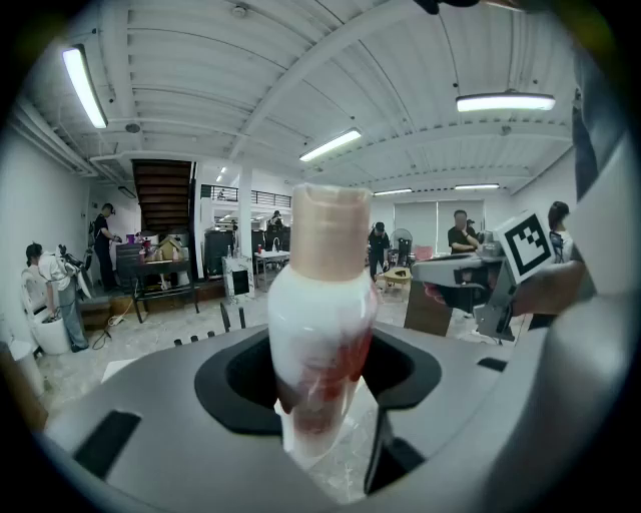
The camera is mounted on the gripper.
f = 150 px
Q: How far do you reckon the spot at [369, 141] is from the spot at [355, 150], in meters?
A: 0.382 meters.
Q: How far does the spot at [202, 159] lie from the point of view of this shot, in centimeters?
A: 211.6 centimeters.
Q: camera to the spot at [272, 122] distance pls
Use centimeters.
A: 177.5 centimeters.
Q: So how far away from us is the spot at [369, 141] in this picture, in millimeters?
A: 2284 millimeters.
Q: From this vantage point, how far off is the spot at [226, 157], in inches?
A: 91.6 inches.
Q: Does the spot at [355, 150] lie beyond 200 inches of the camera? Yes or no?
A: No.
